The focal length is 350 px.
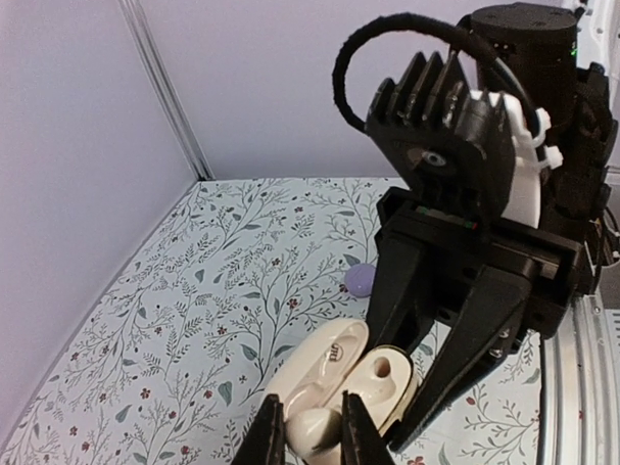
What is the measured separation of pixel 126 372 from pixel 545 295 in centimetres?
51.8

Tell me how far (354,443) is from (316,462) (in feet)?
0.07

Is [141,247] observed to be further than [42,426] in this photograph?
Yes

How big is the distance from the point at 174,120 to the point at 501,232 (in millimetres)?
795

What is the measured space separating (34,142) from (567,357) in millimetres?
834

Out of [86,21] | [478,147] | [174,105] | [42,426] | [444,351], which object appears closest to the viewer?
[478,147]

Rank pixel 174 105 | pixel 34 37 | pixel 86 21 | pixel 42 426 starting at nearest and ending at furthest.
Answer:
1. pixel 42 426
2. pixel 34 37
3. pixel 86 21
4. pixel 174 105

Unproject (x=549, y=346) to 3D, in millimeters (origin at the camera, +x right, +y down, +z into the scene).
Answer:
(272, 131, 319)

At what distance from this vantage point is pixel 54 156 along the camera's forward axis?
500 mm

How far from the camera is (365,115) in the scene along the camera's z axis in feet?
2.07

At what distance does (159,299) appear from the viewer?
53.5 cm

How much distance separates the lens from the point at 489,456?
0.26 metres

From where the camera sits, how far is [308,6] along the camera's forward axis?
517 millimetres

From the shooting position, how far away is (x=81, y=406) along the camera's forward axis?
40.1 cm

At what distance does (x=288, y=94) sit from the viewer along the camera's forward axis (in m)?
0.65

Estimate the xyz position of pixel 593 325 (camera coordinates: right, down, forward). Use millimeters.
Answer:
(340, 112, 312)

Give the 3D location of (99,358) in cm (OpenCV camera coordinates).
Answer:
(-33.9, 20.2, 46.7)

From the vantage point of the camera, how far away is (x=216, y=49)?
0.63 m

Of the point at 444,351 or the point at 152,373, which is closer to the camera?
the point at 444,351

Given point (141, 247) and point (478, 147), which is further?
point (141, 247)

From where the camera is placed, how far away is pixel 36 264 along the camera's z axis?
0.47m

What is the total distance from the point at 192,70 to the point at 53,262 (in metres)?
0.49

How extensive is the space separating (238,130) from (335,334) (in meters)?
0.71
